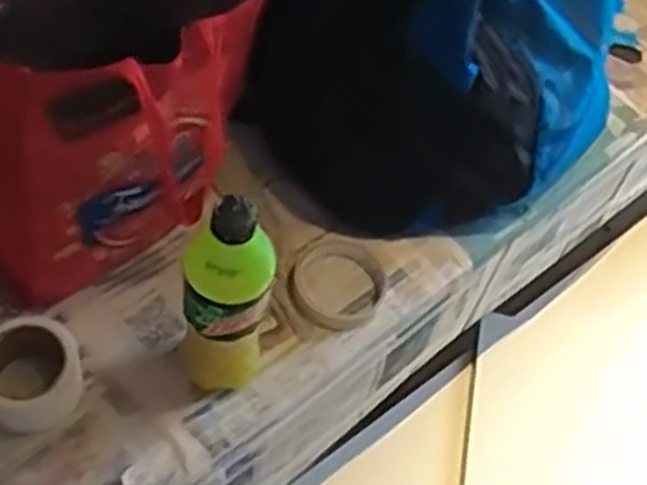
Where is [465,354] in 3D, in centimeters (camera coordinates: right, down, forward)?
(24.2, 19.0, 153.1)

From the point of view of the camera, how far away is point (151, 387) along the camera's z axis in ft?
2.451

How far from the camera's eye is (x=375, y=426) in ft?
4.831

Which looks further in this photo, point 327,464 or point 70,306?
point 327,464

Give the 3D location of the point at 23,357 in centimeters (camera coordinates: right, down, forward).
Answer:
(-24.6, 9.5, 73.0)

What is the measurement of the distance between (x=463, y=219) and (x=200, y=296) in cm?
32.9

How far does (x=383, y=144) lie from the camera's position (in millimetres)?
832

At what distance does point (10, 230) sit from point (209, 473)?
0.851 ft

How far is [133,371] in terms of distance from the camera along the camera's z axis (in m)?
0.759

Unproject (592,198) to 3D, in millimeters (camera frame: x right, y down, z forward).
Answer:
(305, -50, 1029)

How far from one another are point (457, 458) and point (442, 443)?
0.109 feet

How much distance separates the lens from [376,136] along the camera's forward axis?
0.836 metres

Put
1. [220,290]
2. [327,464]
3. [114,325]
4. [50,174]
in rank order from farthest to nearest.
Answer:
1. [327,464]
2. [114,325]
3. [50,174]
4. [220,290]

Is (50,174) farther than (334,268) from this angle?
No

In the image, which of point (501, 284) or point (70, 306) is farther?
point (501, 284)

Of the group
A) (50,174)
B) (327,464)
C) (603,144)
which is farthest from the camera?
(327,464)

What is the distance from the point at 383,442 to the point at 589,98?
0.726m

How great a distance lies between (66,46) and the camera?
2.430 feet

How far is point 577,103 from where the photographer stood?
33.22 inches

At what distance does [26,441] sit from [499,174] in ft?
1.532

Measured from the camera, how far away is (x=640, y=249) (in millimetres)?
1804

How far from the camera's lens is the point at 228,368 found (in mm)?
749

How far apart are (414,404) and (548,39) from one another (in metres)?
0.803
